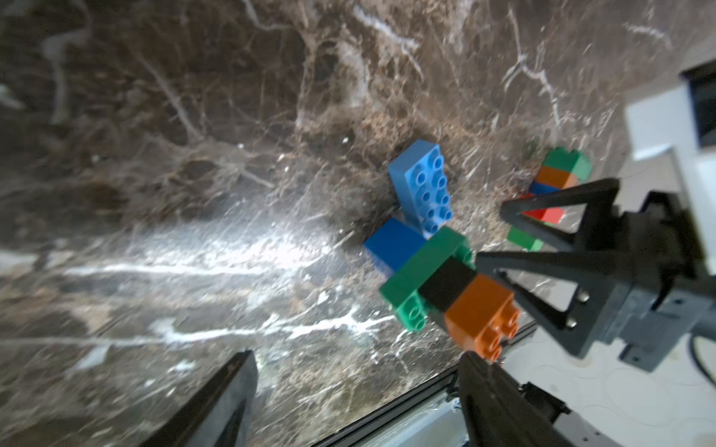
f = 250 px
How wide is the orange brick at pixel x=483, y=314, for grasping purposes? approx. 3.5 cm
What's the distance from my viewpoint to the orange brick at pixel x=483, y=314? approx. 12.8 cm
